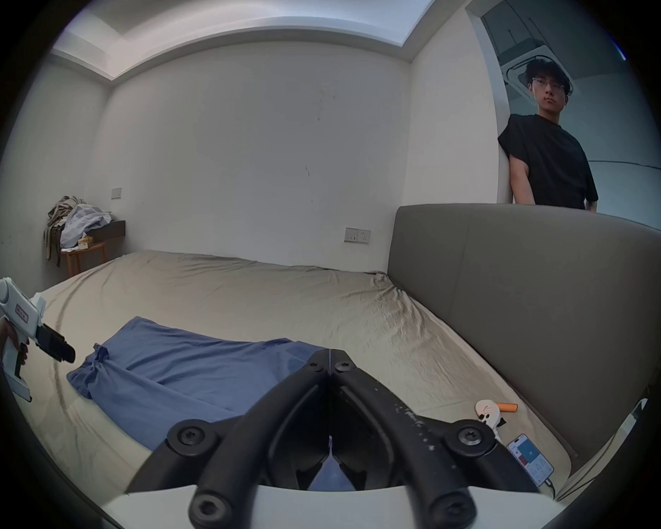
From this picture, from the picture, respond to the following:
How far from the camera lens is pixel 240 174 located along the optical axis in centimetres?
119.3

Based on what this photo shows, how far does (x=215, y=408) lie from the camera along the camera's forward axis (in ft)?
0.937

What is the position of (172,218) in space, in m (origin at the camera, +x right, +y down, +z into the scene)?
(-1.199, -0.345, 1.200)

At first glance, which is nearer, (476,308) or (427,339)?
(476,308)

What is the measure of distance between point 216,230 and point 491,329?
1576 mm

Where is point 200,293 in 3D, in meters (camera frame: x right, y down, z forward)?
(-0.553, 0.124, 0.743)

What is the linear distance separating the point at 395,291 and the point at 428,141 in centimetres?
92.5

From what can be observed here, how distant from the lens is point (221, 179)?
46.61 inches

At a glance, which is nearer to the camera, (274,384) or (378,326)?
(274,384)

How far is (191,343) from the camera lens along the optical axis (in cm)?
44.4

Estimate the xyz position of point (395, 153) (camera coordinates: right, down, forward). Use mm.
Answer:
(461, -790, 1245)

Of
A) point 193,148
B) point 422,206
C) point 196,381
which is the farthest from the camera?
point 193,148

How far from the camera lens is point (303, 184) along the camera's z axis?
125.4 cm

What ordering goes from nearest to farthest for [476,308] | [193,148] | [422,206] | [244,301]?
[476,308] → [244,301] → [422,206] → [193,148]

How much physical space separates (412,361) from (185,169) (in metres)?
1.744

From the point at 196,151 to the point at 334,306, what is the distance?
142.9 cm

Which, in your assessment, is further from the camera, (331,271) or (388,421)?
(331,271)

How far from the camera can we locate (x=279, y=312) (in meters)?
0.717

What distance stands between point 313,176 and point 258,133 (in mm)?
513

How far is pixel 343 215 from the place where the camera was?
1.324 m

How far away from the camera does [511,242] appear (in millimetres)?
424

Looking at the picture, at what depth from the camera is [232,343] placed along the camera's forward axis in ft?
1.611

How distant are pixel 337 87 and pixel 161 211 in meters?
1.620
